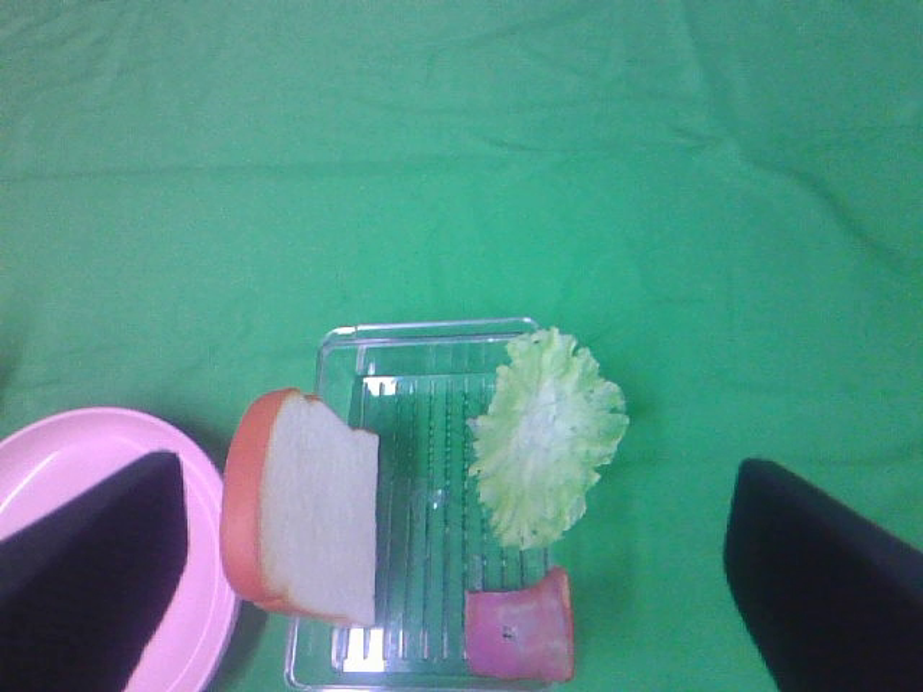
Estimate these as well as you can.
- Compared with panning left, does panning the camera right carry less or more chance of the round pink plate at pixel (65, 453) blocking the middle of the view?
- less
- From the wrist camera's view, which side of the ruffled pale green lettuce leaf faces toward the gripper: left or right?
- left
- If you cut the photo in half but wanted to keep the part of the round pink plate at pixel (65, 453), which half would you keep, left or right?
- left
